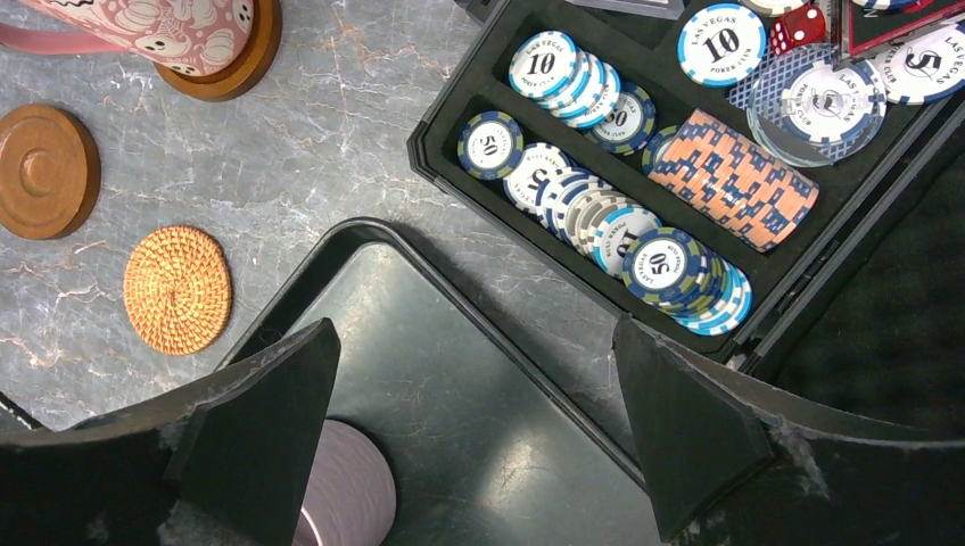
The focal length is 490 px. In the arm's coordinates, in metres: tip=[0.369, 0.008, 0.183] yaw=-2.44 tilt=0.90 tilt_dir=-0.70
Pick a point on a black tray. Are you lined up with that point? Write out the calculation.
Black tray: pixel (632, 40)
Where the gripper would land, going straight down: (531, 299)
Offset right in the image ≈ 0.057 m
Offset up in the image ≈ 0.138 m
Image right, in the arm's axes = (cos(yaw), sin(yaw)) = (cos(-2.44), sin(-2.44)) = (-0.764, -0.645)
Image up, in the arm's axes = (-sin(yaw), cos(yaw)) = (0.645, -0.764)
Move = offset right * image right + offset up * image up = 0.057 * (-0.764, -0.645) + 0.138 * (0.645, -0.764) = (0.045, -0.142) m
Goal = tip + move = (0.369, 0.008) + (0.045, -0.142) = (0.414, -0.134) m
Length of the move = sqrt(0.045^2 + (-0.142)^2) = 0.149 m
Lined up (within 0.02 m)? 0.149 >= 0.02, so no
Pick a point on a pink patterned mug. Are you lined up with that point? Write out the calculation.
Pink patterned mug: pixel (189, 34)
Where the gripper would land, going straight down: (531, 299)
Offset right in the image ≈ -0.209 m
Offset up in the image ≈ 0.166 m
Image right, in the arm's axes = (cos(yaw), sin(yaw)) = (cos(-2.44), sin(-2.44)) = (-0.764, -0.645)
Image up, in the arm's axes = (-sin(yaw), cos(yaw)) = (0.645, -0.764)
Move = offset right * image right + offset up * image up = -0.209 * (-0.764, -0.645) + 0.166 * (0.645, -0.764) = (0.267, 0.008) m
Goal = tip + move = (0.369, 0.008) + (0.267, 0.008) = (0.636, 0.016) m
Length of the move = sqrt(0.267^2 + 0.008^2) = 0.267 m
Lined up (within 0.02 m)? 0.267 >= 0.02, so no
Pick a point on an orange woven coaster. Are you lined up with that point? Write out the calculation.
Orange woven coaster: pixel (175, 275)
Where the gripper would land, going straight down: (531, 299)
Offset right in the image ≈ -0.271 m
Offset up in the image ≈ 0.013 m
Image right, in the arm's axes = (cos(yaw), sin(yaw)) = (cos(-2.44), sin(-2.44)) = (-0.764, -0.645)
Image up, in the arm's axes = (-sin(yaw), cos(yaw)) = (0.645, -0.764)
Move = offset right * image right + offset up * image up = -0.271 * (-0.764, -0.645) + 0.013 * (0.645, -0.764) = (0.215, 0.165) m
Goal = tip + move = (0.369, 0.008) + (0.215, 0.165) = (0.584, 0.173) m
Length of the move = sqrt(0.215^2 + 0.165^2) = 0.271 m
Lined up (within 0.02 m)? 0.271 >= 0.02, so no
